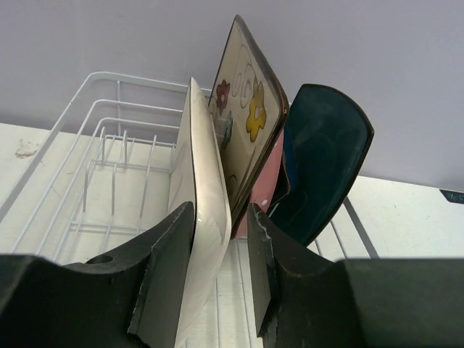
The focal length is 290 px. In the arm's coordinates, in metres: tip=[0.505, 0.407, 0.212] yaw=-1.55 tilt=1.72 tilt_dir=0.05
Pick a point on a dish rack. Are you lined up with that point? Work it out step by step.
Dish rack: pixel (92, 188)
Where the gripper would land if it went straight down: (218, 214)
Error right in the picture: about -0.140 m
Error up in the picture: about 0.158 m
Picture right, in the arm's axes = (cos(yaw), sin(yaw)) = (cos(-1.55), sin(-1.55)) = (0.021, -1.000)
Picture up, in the arm's axes = (-sin(yaw), cos(yaw)) = (1.000, 0.021)
Move = error right * picture right + error up * picture up = -0.140 * (0.021, -1.000) + 0.158 * (1.000, 0.021) = (0.155, 0.143) m
Goal = tip + move = (0.505, 0.407) + (0.155, 0.143) = (0.660, 0.550) m
Distance to move = sqrt(0.155^2 + 0.143^2) = 0.211 m
Lined up (within 0.02 m)? 0.211 >= 0.02, so no
